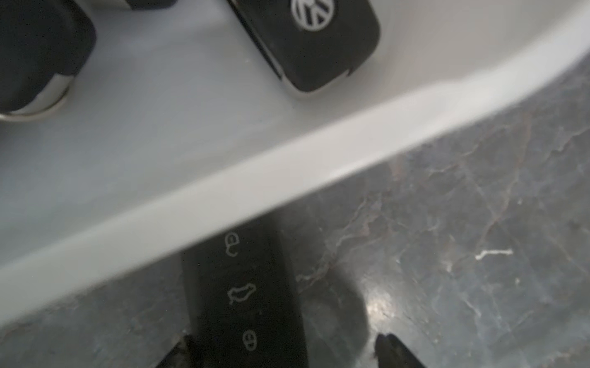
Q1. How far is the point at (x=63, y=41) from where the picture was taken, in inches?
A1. The estimated depth of the point at (x=63, y=41) from the camera is 2.6 inches.

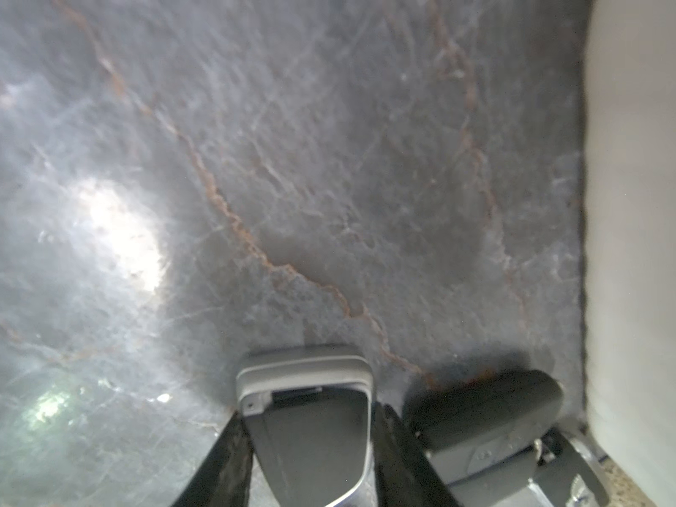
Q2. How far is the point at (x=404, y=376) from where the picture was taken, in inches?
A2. The estimated depth of the point at (x=404, y=376) from the camera is 4.2 inches.

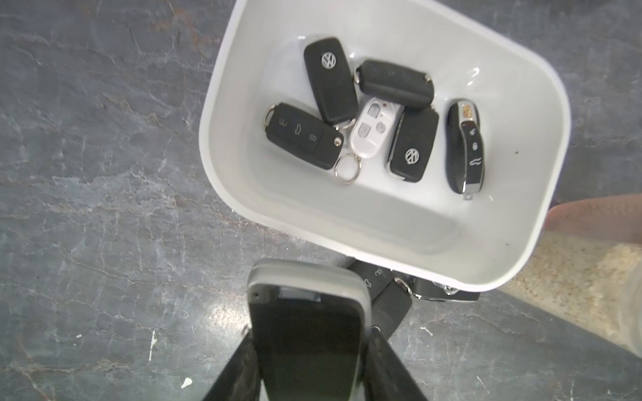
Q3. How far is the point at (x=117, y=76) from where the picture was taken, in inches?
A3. The estimated depth of the point at (x=117, y=76) from the camera is 7.5 inches.

